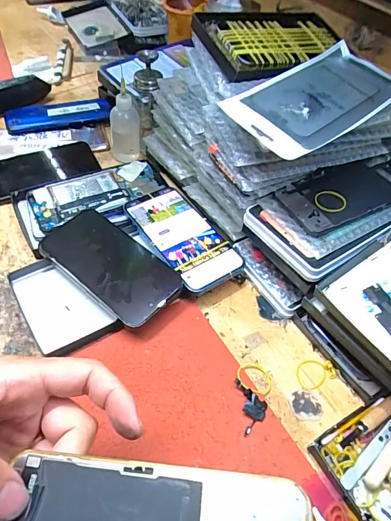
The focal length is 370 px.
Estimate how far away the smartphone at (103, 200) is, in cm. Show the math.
Edge pixels: (32, 215), (155, 171)
Actual span across the line of sight ≈ 15.7 cm
Span in the image = sqrt((155 - 32)^2 + (215 - 171)^2) = 131 px
Depth = focal length * actual span / span in the image = 370 * 15.7 / 131 = 44.3 cm
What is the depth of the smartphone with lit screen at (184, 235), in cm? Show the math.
Edge pixels: (146, 197), (222, 282)
Actual span across the line of sight ≈ 12.3 cm
Span in the image = sqrt((222 - 146)^2 + (282 - 197)^2) = 114 px
Depth = focal length * actual span / span in the image = 370 * 12.3 / 114 = 39.9 cm
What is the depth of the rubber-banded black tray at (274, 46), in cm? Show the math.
Edge pixels: (198, 39), (339, 39)
Actual span across the line of sight ≈ 15.3 cm
Span in the image = 339 - 198 = 141 px
Depth = focal length * actual span / span in the image = 370 * 15.3 / 141 = 40.1 cm
